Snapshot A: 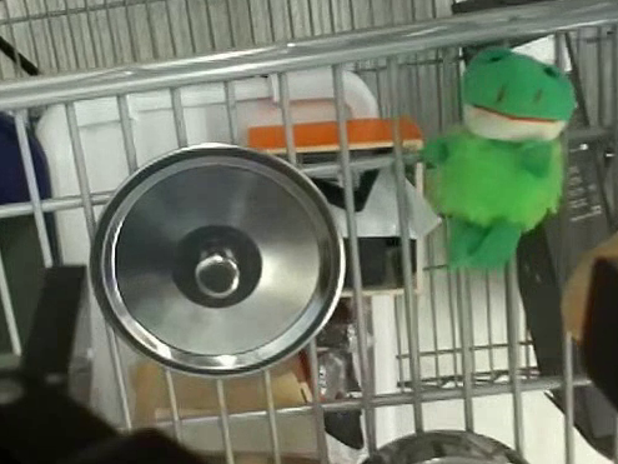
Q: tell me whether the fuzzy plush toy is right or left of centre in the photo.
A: right
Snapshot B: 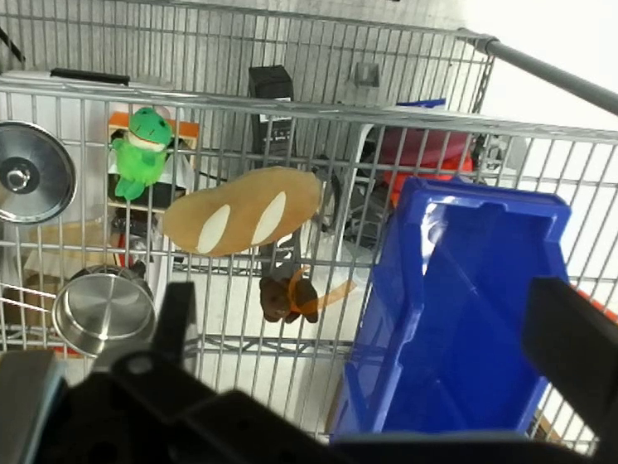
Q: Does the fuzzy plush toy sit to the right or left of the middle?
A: left
